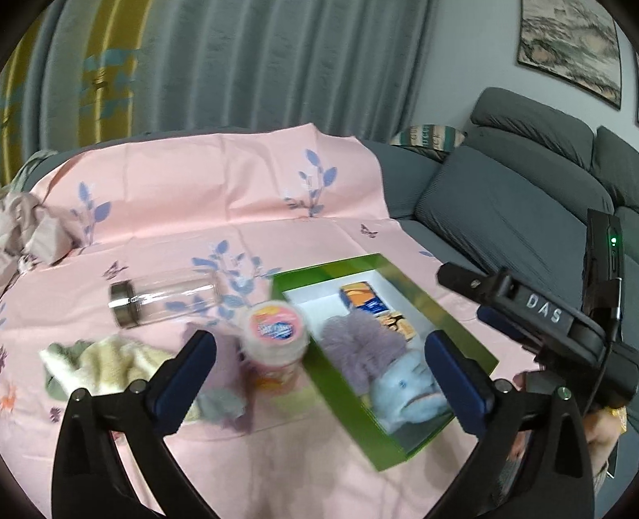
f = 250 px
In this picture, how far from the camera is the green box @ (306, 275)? Looks like 35.6 cm.
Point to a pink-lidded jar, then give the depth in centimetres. (276, 345), 20.4 cm
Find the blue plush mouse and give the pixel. (405, 392)
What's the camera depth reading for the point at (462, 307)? Its depth is about 47.5 cm.
